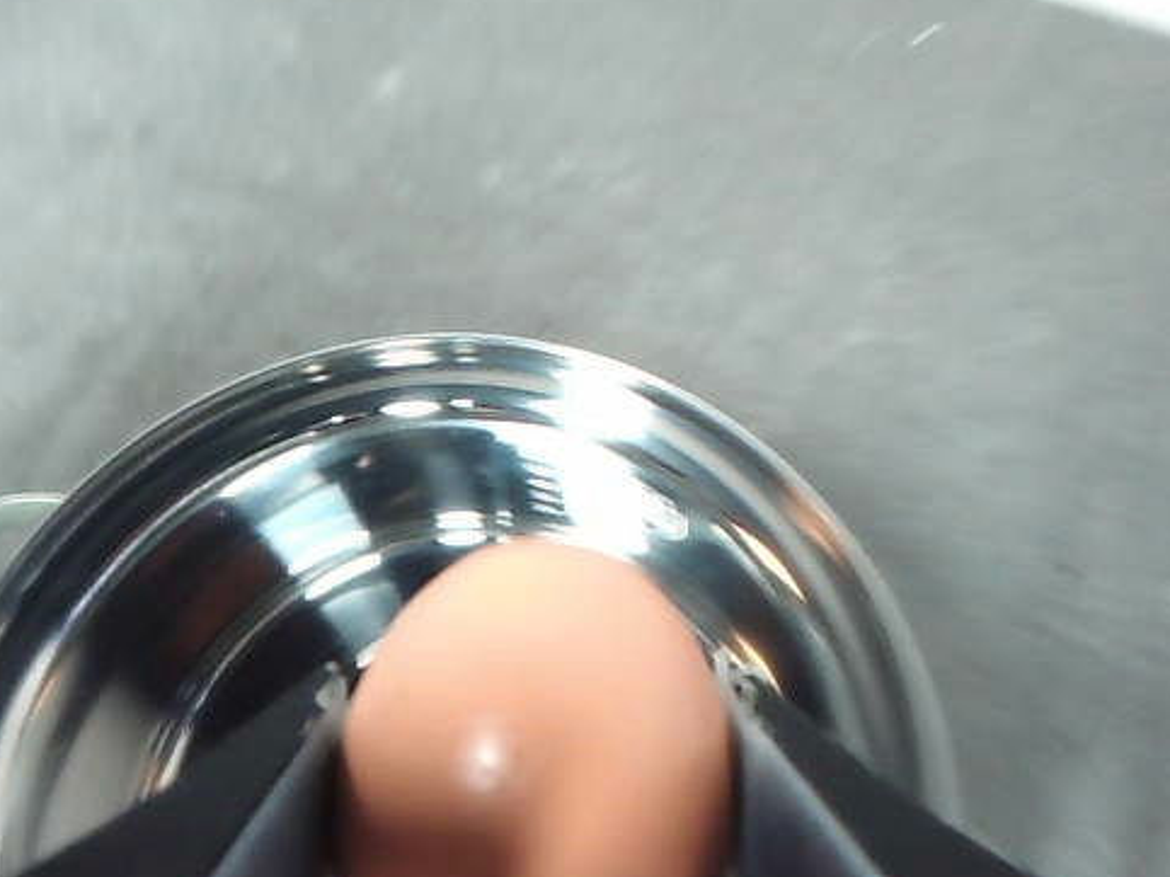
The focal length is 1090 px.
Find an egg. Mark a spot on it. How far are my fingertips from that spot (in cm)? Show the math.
Where the fingertips would meet: at (544, 694), depth: about 13.4 cm
Egg: at (534, 771), depth: about 9.8 cm
Forward = object depth - fingertip depth = 9.8 - 13.4 = -3.6 cm
Right of the fingertips: about -0.1 cm
Down from the fingertips: about 0.0 cm
Distance = sqrt(forward^2 + right^2 + down^2) = sqrt((-3.6)^2 + (-0.1)^2 + 0.0^2) = 3.6 cm
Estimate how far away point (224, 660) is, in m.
0.303
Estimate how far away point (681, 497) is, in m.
0.288
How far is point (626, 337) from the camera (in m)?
0.460
